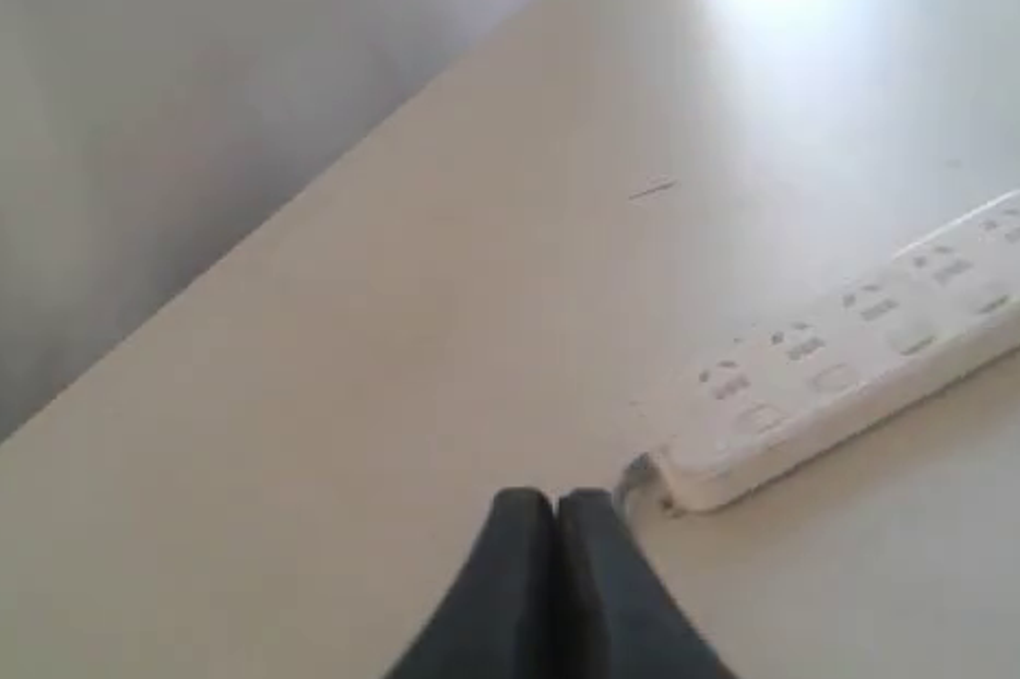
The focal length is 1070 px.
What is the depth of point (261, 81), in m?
0.795
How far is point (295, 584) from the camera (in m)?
0.523
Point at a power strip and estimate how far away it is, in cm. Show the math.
Pixel: (890, 341)
Endpoints: (846, 287), (909, 404)
Span in pixels = √((909 − 846)² + (404 − 287)²) = 133 px
True span ≈ 6.4 cm
Distance = focal length × true span ÷ span in pixels = 1070 × 6.4 ÷ 133 = 51.5 cm
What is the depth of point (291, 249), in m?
0.740
